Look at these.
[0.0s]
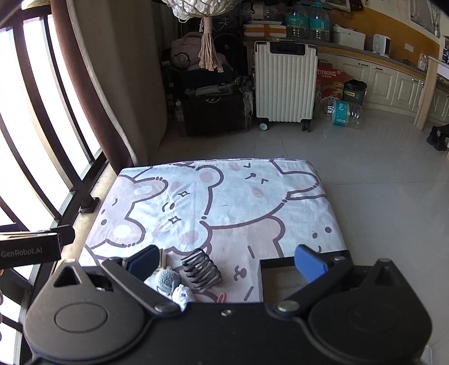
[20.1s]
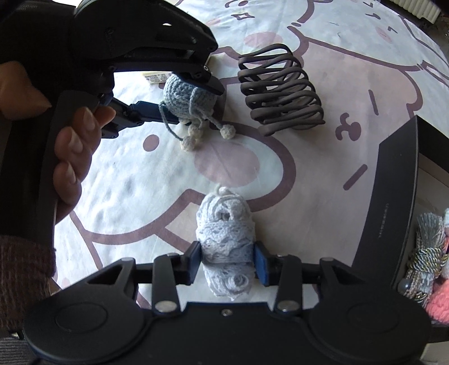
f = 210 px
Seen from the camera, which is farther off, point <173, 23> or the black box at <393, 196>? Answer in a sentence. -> When point <173, 23> and the black box at <393, 196> are compared by camera distance, the farther is the black box at <393, 196>.
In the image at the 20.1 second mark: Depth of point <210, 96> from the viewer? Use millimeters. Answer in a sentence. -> The distance between the camera and point <210, 96> comes out to 168 millimetres.
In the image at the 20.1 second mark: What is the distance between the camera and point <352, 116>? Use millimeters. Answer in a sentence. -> Seen from the camera, point <352, 116> lies at a depth of 186 millimetres.
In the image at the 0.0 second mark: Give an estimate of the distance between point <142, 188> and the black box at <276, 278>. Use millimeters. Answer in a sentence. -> The black box at <276, 278> lies at a distance from point <142, 188> of about 515 millimetres.
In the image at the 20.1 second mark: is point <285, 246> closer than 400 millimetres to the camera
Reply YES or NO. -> YES
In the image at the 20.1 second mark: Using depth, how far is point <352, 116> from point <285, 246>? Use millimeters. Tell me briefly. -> The distance of point <352, 116> from point <285, 246> is about 155 millimetres.
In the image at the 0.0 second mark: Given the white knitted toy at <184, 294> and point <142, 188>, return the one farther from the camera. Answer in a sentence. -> Of the white knitted toy at <184, 294> and point <142, 188>, the one farther from the camera is point <142, 188>.
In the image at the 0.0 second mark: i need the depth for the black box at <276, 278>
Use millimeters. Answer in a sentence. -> Along the camera's viewing axis, the black box at <276, 278> is 422 millimetres out.
